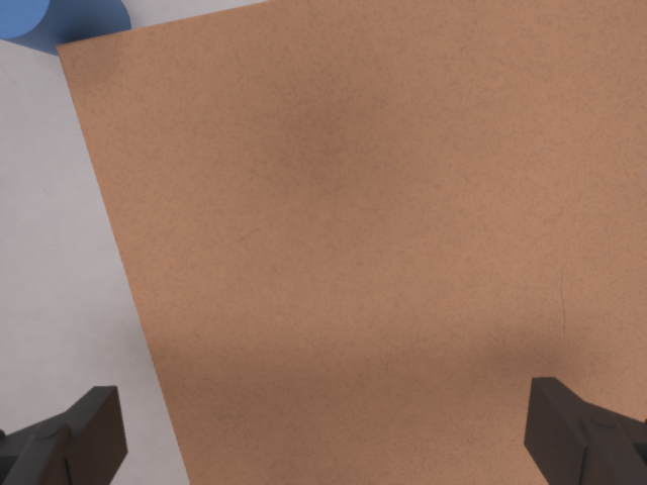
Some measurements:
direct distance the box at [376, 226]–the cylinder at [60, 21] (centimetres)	10.5
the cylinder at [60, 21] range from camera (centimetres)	12.3
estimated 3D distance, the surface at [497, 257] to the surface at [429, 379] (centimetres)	4.7
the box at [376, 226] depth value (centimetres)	14.0
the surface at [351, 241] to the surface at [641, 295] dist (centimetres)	9.5
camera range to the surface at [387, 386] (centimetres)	15.3
